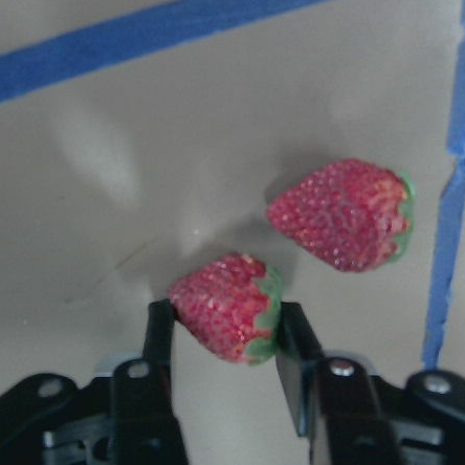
Depth of the strawberry located at (349, 213) from the viewer in centimeters?
Answer:
12
How wide is the strawberry located at (349, 213) from the gripper's point of view in centimeters?
Answer:
3
